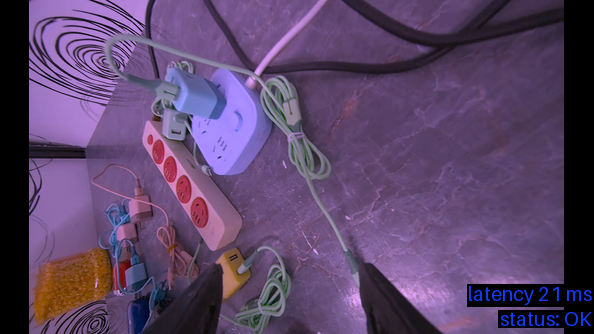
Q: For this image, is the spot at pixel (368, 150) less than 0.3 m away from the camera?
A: yep
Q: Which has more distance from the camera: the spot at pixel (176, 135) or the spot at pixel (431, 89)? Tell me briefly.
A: The spot at pixel (176, 135).
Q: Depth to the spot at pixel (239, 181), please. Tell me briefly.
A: It's 0.245 m away.
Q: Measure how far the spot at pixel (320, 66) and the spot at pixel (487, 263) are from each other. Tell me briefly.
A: Around 0.180 m.
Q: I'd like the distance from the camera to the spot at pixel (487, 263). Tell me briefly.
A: 0.122 m from the camera.
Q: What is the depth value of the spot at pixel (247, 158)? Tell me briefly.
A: It's about 0.215 m away.
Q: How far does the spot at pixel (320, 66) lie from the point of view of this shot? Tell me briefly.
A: 0.168 m from the camera.
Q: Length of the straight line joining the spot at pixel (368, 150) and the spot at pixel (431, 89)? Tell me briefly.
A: Estimated: 0.059 m.
